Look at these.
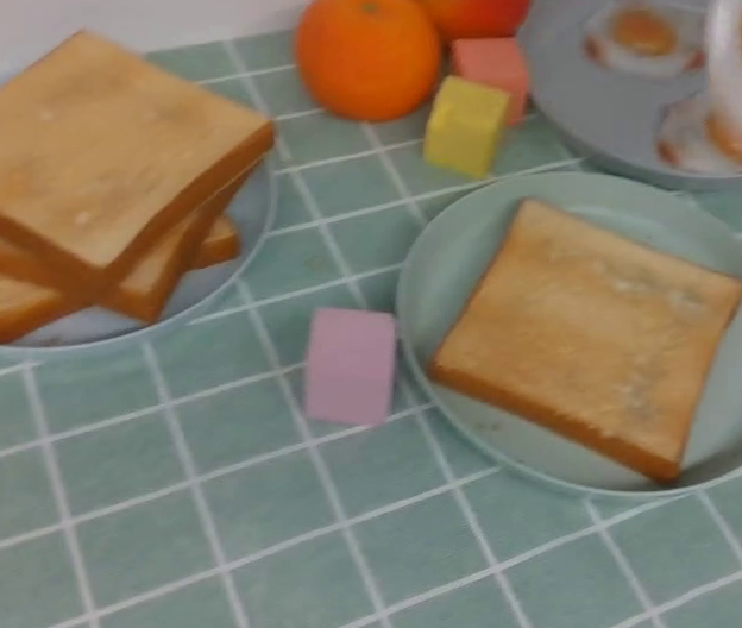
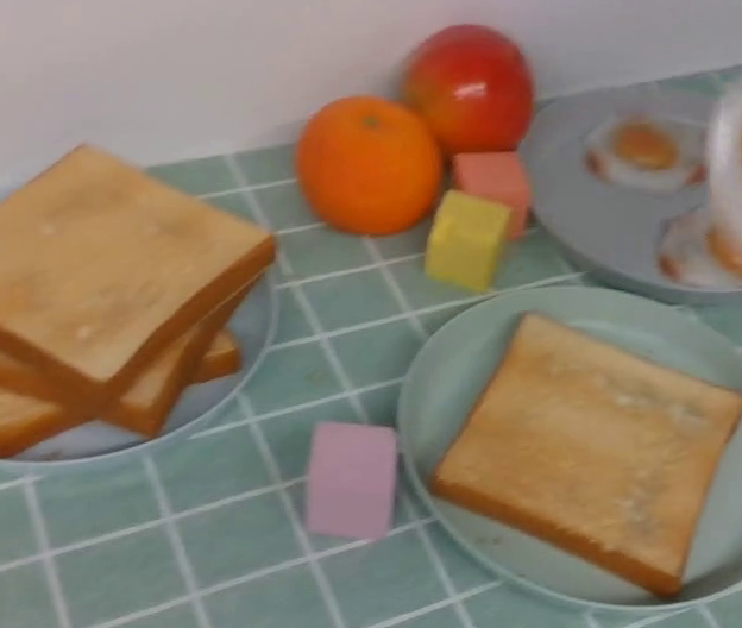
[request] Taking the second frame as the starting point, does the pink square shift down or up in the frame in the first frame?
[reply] Up
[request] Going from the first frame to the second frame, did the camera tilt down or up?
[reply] Up
